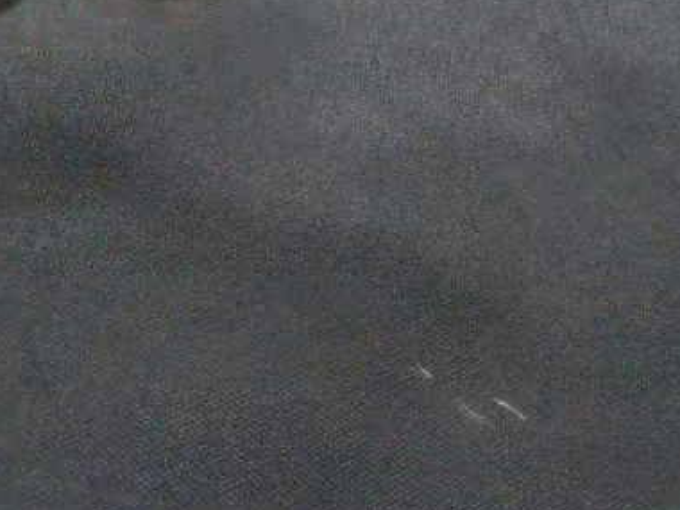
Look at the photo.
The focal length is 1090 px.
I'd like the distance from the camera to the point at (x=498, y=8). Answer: ~20.2 cm
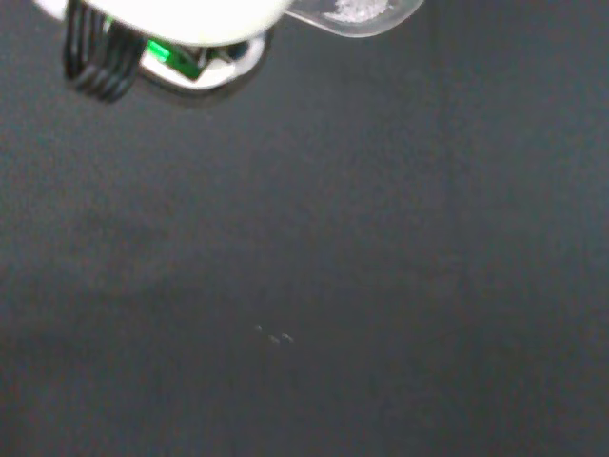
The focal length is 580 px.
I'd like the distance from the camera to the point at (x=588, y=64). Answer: ~40.4 cm
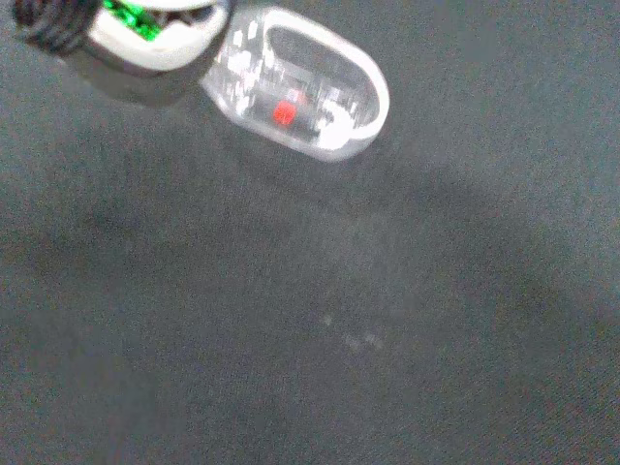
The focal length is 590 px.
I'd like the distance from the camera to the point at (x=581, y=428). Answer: ~17.0 cm
